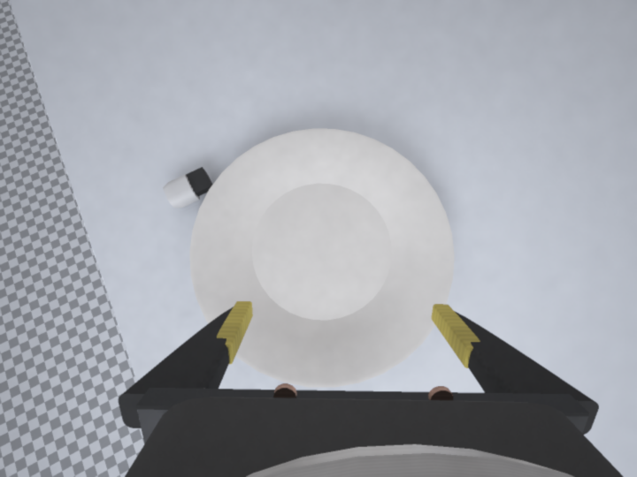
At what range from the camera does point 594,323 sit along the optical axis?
0.737 feet

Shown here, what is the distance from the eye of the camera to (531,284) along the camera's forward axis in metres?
0.232

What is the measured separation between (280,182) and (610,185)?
1.005 feet

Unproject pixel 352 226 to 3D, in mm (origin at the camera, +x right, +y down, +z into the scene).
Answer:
(30, -10, 239)

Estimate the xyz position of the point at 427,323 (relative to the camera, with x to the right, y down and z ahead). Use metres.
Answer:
(0.082, 0.064, 0.204)

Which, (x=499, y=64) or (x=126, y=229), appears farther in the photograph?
(x=499, y=64)

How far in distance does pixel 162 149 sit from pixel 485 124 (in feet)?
1.033

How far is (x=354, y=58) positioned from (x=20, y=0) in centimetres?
37.7

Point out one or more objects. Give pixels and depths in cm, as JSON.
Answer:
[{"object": "plug", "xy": [188, 188], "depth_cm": 23.3}, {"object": "plate", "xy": [324, 255], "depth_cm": 23.3}]

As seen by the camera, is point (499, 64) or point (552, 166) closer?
point (552, 166)

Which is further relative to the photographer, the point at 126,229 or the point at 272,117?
the point at 272,117

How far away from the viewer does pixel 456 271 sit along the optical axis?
234 millimetres

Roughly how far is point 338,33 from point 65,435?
4.345 feet

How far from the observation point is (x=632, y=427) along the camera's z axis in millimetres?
207

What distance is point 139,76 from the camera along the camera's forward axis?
0.920ft

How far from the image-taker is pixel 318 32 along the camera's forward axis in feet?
0.971

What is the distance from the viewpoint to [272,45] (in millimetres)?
291

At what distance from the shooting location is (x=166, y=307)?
225 mm
